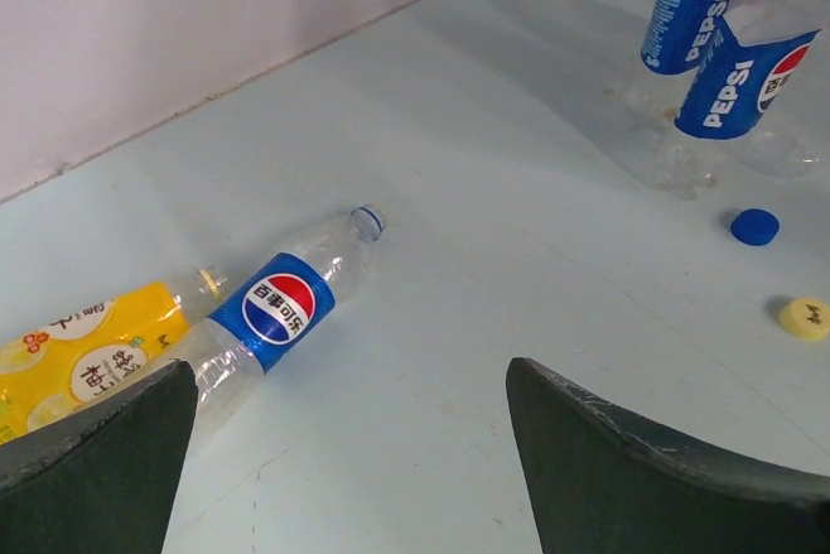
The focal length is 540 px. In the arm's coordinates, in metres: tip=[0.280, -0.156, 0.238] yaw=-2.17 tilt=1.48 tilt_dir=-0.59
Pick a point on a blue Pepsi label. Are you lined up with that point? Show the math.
Blue Pepsi label: pixel (683, 47)
Going straight down, the gripper lands at: (391, 537)
Offset right in the picture ≈ 0.255 m
Offset up in the picture ≈ 0.340 m
Picture right, in the arm's axes = (cos(yaw), sin(yaw)) = (cos(-2.17), sin(-2.17)) = (-0.564, -0.826)
Picture up, in the arm's axes = (-sin(yaw), cos(yaw)) = (0.826, -0.564)
Move = offset right × picture right + offset up × picture up = 0.255 × (-0.564, -0.826) + 0.340 × (0.826, -0.564) = (0.137, -0.402) m
Goal = tip + move = (0.280, -0.156) + (0.137, -0.402) = (0.417, -0.558) m
Length of the move = √(0.137² + (-0.402)²) = 0.425 m
Lined up (within 0.02 m)? 0.425 ≥ 0.02, so no
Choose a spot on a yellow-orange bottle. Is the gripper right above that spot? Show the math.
Yellow-orange bottle: pixel (37, 379)
Going straight down, the gripper lands at: (391, 537)
Offset right in the picture ≈ -0.224 m
Offset up in the picture ≈ 0.090 m
Picture right, in the arm's axes = (cos(yaw), sin(yaw)) = (cos(-2.17), sin(-2.17)) = (-0.564, -0.826)
Picture up, in the arm's axes = (-sin(yaw), cos(yaw)) = (0.826, -0.564)
Move = offset right × picture right + offset up × picture up = -0.224 × (-0.564, -0.826) + 0.090 × (0.826, -0.564) = (0.201, 0.134) m
Goal = tip + move = (0.280, -0.156) + (0.201, 0.134) = (0.481, -0.022) m
Length of the move = √(0.201² + 0.134²) = 0.242 m
Lined up (within 0.02 m)? 0.242 ≥ 0.02, so no
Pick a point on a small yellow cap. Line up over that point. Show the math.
Small yellow cap: pixel (809, 318)
Going straight down, the gripper lands at: (391, 537)
Offset right in the picture ≈ 0.301 m
Offset up in the picture ≈ 0.132 m
Picture right, in the arm's axes = (cos(yaw), sin(yaw)) = (cos(-2.17), sin(-2.17)) = (-0.564, -0.826)
Picture up, in the arm's axes = (-sin(yaw), cos(yaw)) = (0.826, -0.564)
Move = offset right × picture right + offset up × picture up = 0.301 × (-0.564, -0.826) + 0.132 × (0.826, -0.564) = (-0.061, -0.323) m
Goal = tip + move = (0.280, -0.156) + (-0.061, -0.323) = (0.219, -0.479) m
Length of the move = √((-0.061)² + (-0.323)²) = 0.329 m
Already lined up (within 0.02 m)? 0.329 ≥ 0.02, so no
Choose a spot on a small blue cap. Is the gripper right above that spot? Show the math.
Small blue cap: pixel (753, 227)
Going straight down, the gripper lands at: (391, 537)
Offset right in the picture ≈ 0.298 m
Offset up in the picture ≈ 0.217 m
Picture right, in the arm's axes = (cos(yaw), sin(yaw)) = (cos(-2.17), sin(-2.17)) = (-0.564, -0.826)
Picture up, in the arm's axes = (-sin(yaw), cos(yaw)) = (0.826, -0.564)
Move = offset right × picture right + offset up × picture up = 0.298 × (-0.564, -0.826) + 0.217 × (0.826, -0.564) = (0.011, -0.369) m
Goal = tip + move = (0.280, -0.156) + (0.011, -0.369) = (0.291, -0.525) m
Length of the move = √(0.011² + (-0.369)²) = 0.369 m
Lined up (within 0.02 m)? 0.369 ≥ 0.02, so no
